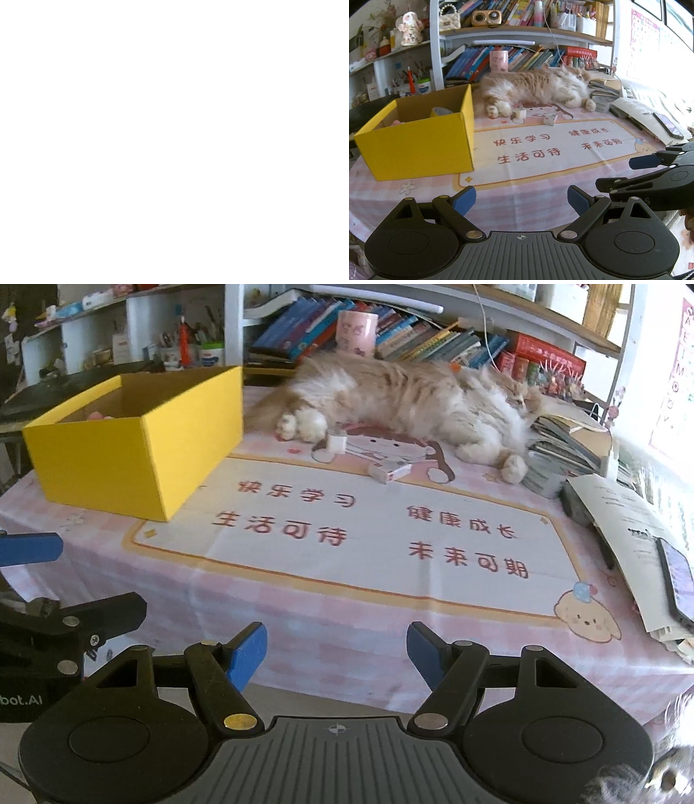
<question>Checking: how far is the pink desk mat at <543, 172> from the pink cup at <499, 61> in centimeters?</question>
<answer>58.2 centimeters.</answer>
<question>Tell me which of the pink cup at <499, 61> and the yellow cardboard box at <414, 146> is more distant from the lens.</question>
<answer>The pink cup.</answer>
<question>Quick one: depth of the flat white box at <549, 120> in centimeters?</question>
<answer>44.3 centimeters.</answer>
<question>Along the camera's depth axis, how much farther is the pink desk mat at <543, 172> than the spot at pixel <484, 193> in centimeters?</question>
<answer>4.3 centimeters.</answer>
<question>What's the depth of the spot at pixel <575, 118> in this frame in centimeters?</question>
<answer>49.6 centimeters.</answer>
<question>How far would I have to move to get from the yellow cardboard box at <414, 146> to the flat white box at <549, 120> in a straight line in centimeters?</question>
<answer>34.6 centimeters.</answer>
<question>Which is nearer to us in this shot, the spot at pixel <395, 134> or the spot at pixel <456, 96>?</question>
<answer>The spot at pixel <395, 134>.</answer>
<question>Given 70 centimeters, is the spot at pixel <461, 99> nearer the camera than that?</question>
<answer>Yes.</answer>
